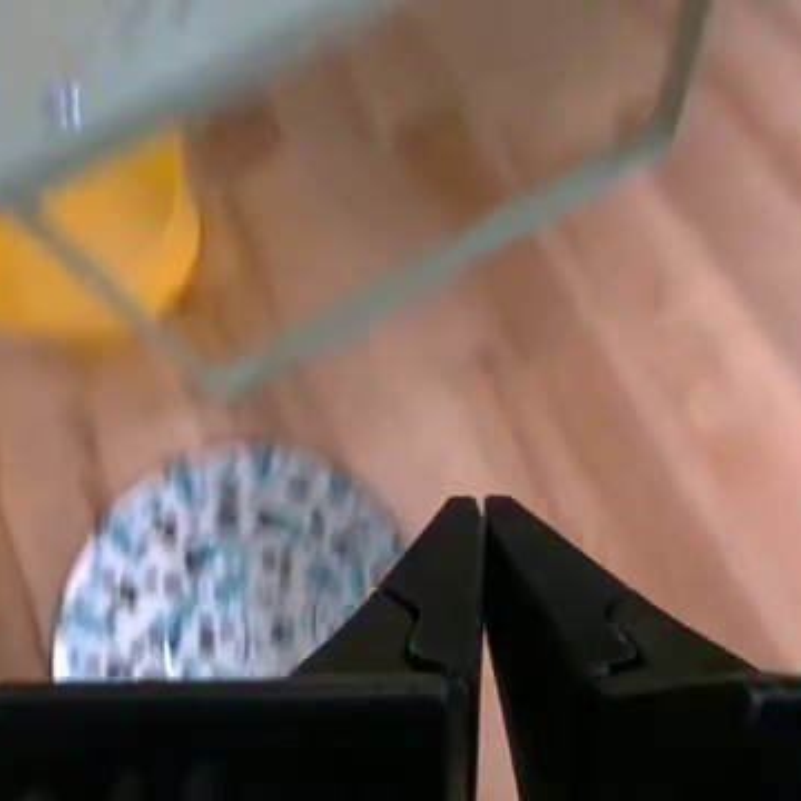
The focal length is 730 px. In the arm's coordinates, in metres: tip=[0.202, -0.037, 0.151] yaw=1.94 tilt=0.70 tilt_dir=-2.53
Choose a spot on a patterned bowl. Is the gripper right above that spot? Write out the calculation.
Patterned bowl: pixel (239, 555)
Spot straight below the gripper: (538, 595)
Error right in the picture ≈ -0.116 m
Error up in the picture ≈ 0.016 m
Picture right, in the arm's axes = (cos(yaw), sin(yaw)) = (cos(1.94), sin(1.94)) = (-0.361, 0.933)
Picture up, in the arm's axes = (-sin(yaw), cos(yaw)) = (-0.933, -0.361)
Move = error right · picture right + error up · picture up = -0.116 · (-0.361, 0.933) + 0.016 · (-0.933, -0.361) = (0.027, -0.114) m
New position = tip + move = (0.202, -0.037) + (0.027, -0.114) = (0.229, -0.151) m
Distance to move = √(0.027² + (-0.114)²) = 0.117 m
Lined up (within 0.02 m)? 0.117 ≥ 0.02, so no
